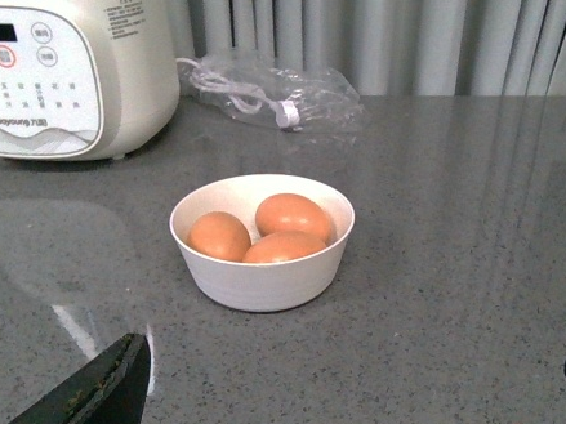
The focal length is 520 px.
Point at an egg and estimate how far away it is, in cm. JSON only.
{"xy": [286, 210], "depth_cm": 35.2}
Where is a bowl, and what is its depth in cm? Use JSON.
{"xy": [255, 288], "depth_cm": 29.7}
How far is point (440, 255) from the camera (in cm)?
37.6
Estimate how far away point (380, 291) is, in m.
0.339
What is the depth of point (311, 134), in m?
0.595
